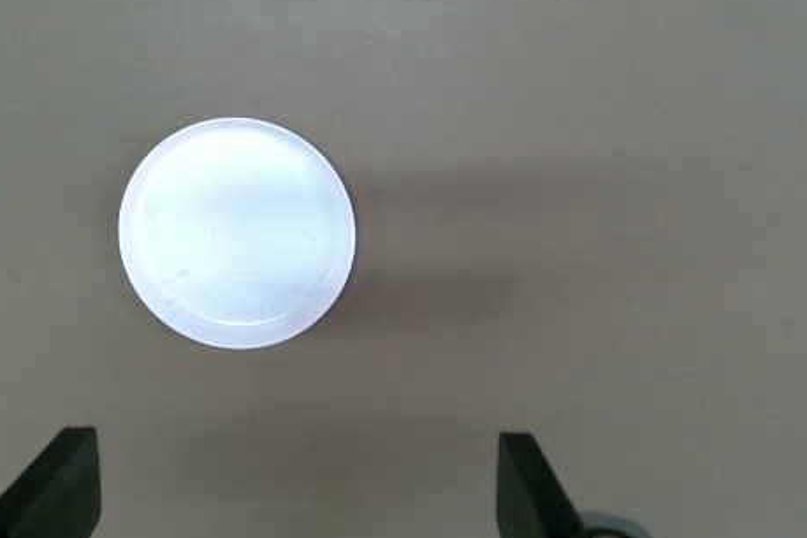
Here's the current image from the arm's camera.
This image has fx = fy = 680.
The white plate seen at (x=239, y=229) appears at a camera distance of 0.546 m.
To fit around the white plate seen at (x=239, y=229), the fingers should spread 0.186 m.
